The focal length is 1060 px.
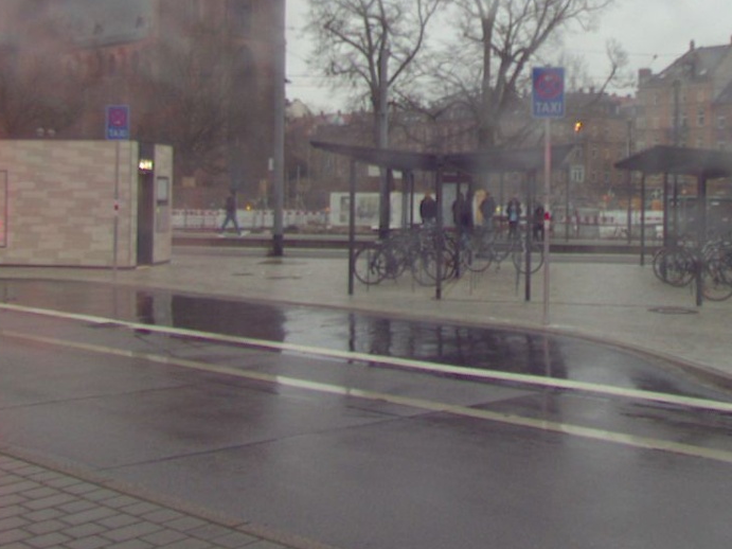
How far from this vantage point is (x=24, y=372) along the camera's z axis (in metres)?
23.7

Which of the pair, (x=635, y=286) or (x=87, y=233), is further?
(x=87, y=233)

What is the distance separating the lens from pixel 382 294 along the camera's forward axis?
1867 cm

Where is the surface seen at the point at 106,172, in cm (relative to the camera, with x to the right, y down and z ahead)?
(-569, -222, 2344)

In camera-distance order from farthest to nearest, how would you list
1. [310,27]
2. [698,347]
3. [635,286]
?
1. [310,27]
2. [635,286]
3. [698,347]

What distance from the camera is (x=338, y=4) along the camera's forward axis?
68.6 metres

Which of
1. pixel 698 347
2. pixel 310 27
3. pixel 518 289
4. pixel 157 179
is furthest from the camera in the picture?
pixel 310 27

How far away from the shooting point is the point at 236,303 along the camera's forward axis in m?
16.7

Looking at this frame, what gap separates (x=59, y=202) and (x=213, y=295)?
7.25 m

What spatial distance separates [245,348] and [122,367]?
1257 cm

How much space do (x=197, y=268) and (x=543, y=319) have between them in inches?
518

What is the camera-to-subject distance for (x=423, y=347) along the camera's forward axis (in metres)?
19.8

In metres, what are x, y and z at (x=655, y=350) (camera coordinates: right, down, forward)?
(3.02, 0.76, 11.04)

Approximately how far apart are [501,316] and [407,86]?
160 feet

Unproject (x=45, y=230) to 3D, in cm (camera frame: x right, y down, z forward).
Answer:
(-707, -97, 2373)

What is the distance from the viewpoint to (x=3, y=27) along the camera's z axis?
76.4 metres

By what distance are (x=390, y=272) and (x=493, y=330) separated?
6.82 meters

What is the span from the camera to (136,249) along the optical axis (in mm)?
23917

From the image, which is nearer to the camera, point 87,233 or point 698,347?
point 698,347

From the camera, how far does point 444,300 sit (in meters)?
18.0

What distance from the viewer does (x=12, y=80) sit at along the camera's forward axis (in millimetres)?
71504

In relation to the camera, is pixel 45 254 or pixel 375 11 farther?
pixel 375 11

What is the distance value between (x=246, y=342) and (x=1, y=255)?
2.77 metres
